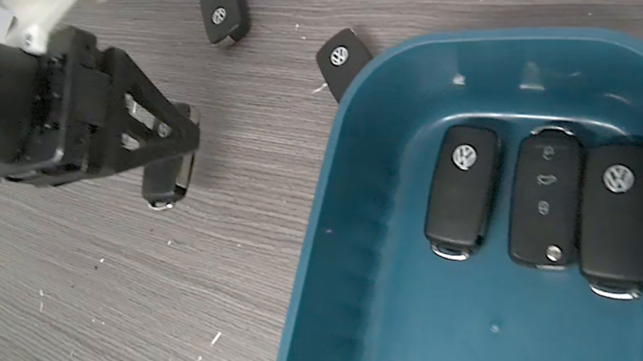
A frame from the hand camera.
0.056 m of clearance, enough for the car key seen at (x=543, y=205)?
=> Yes.
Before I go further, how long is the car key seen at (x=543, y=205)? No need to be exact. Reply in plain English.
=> Roughly 0.07 m.
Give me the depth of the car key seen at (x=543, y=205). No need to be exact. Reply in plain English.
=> Somewhere near 0.26 m.
